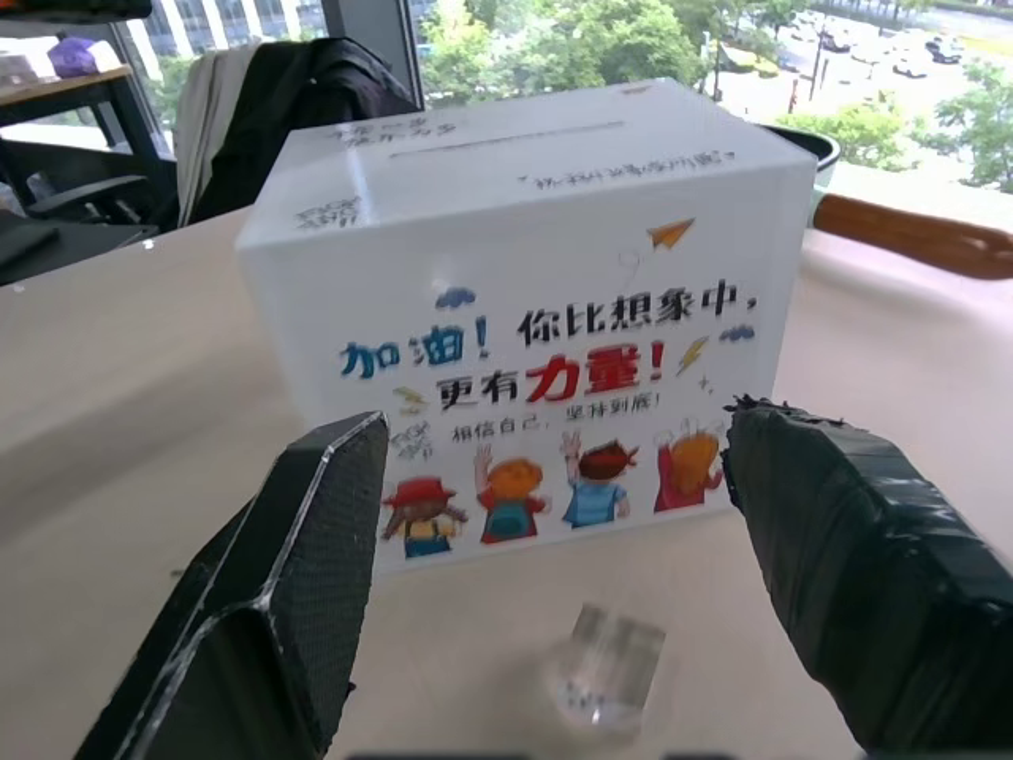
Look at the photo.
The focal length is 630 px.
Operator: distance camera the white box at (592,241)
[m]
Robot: The camera is 0.181 m from the white box at (592,241).
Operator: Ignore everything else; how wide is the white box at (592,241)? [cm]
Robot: 15.9 cm or so.
